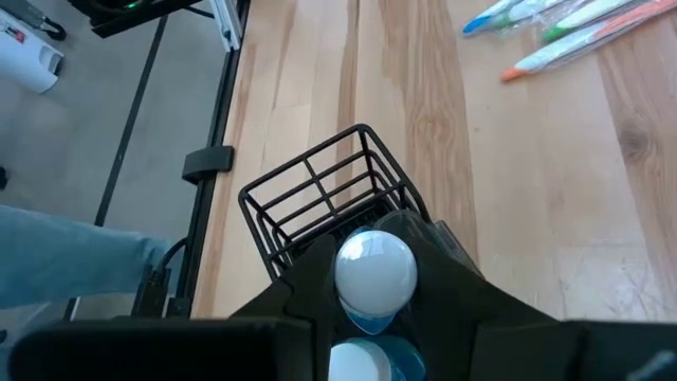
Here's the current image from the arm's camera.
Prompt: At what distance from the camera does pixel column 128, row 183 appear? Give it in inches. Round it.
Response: 65 inches

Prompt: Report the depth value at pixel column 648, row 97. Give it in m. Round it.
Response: 0.21 metres

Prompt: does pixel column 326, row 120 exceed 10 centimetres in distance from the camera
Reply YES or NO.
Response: YES

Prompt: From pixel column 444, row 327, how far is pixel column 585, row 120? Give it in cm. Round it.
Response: 22 centimetres

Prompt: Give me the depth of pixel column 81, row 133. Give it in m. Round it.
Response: 1.97 metres

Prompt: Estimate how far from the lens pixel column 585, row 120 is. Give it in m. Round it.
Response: 0.22 metres

